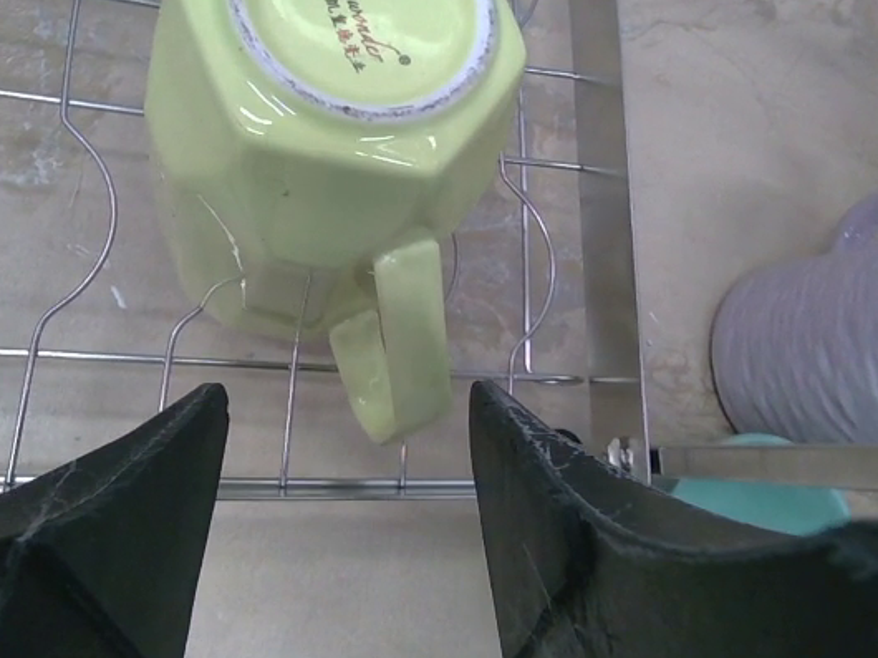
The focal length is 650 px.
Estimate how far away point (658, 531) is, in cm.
6.6
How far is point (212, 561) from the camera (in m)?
0.231
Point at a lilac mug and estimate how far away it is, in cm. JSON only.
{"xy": [807, 332], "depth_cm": 25.8}
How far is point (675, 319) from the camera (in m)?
0.305
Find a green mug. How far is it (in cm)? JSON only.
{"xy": [338, 58], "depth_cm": 10.5}
